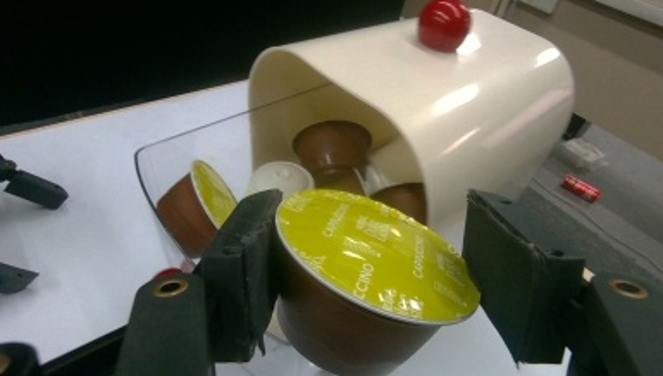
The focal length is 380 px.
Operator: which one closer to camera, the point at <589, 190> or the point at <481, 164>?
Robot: The point at <481, 164>.
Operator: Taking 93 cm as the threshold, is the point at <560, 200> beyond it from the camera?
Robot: Yes.
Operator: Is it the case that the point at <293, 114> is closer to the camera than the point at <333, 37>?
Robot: No.
